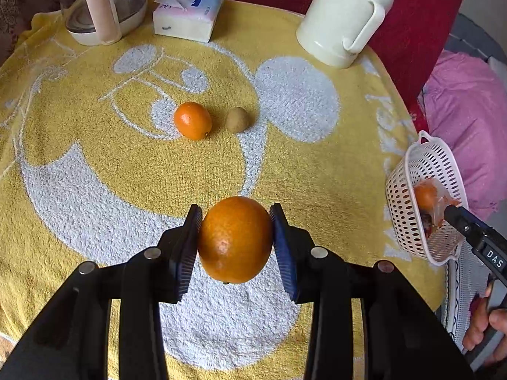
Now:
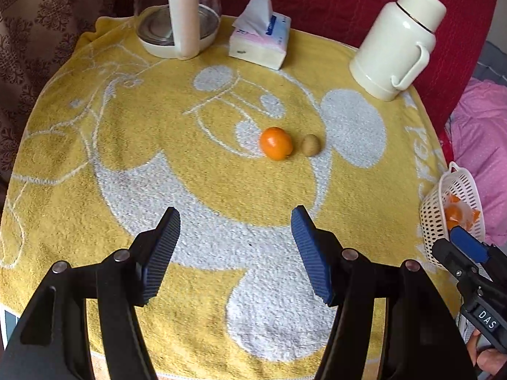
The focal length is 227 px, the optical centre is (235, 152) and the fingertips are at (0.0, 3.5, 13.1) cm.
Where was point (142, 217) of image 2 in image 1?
[59, 212]
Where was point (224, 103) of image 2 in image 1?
[141, 83]
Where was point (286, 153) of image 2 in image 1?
[203, 130]
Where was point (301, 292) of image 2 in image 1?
[231, 293]
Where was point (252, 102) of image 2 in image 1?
[171, 78]
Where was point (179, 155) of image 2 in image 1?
[93, 144]
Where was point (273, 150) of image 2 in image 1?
[188, 128]
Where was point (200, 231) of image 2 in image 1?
[112, 224]
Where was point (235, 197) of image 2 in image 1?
[148, 185]
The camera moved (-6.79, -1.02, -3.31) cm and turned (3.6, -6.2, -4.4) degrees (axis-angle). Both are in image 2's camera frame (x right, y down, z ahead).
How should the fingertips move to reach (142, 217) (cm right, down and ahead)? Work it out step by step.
Same point in image 1: (59, 212)
Lens distortion: too large to triangulate
Depth by eye: about 22.9 cm
Right of the camera: about -10.3 cm
Down from the camera: about 7.2 cm
From the fingertips = (right, down, depth) - fingertips = (-10.3, 7.2, 22.9) - (0.0, 3.5, 13.1) = (-10.3, 3.7, 9.8) cm
Would the fingertips close on that exact spot? no
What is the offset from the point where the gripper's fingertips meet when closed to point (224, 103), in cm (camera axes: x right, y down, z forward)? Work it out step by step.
Same point in image 1: (141, 83)
Lens distortion: too large to triangulate
Depth by eye: about 30.6 cm
Right of the camera = (x - centre x) * depth / focal length = (224 - 235) * 30.6 / 227 = -1.5 cm
Down from the camera = (y - centre y) * depth / focal length = (103 - 152) * 30.6 / 227 = -6.6 cm
From the fingertips = (right, down, depth) - fingertips = (-1.5, -6.6, 30.6) - (0.0, 3.5, 13.1) = (-1.5, -10.1, 17.5) cm
Would the fingertips close on that exact spot? no
